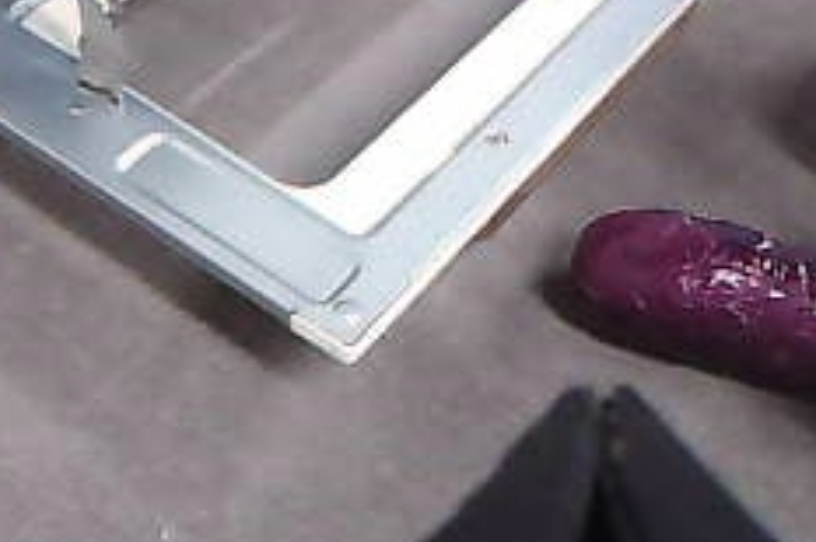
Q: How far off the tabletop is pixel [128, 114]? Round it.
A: 0.04 m.
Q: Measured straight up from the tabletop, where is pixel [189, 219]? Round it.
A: 0.05 m.
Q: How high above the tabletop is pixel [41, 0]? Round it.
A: 0.04 m.
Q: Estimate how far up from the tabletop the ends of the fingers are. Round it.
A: 0.28 m.
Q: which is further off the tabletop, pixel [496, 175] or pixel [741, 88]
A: Pixel [496, 175].
